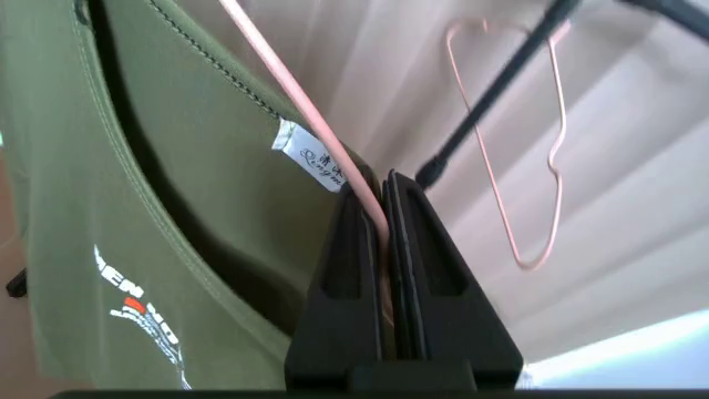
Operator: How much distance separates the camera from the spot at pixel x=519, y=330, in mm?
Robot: 1134 millimetres
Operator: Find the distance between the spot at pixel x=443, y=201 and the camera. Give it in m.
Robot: 0.849 metres
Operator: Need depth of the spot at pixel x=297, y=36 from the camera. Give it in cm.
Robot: 64.0 centimetres
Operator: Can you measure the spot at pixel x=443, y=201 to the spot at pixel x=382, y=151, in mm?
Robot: 197 millimetres
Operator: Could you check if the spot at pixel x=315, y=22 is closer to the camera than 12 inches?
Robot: no
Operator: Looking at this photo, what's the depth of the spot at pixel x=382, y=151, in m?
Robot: 0.784 metres
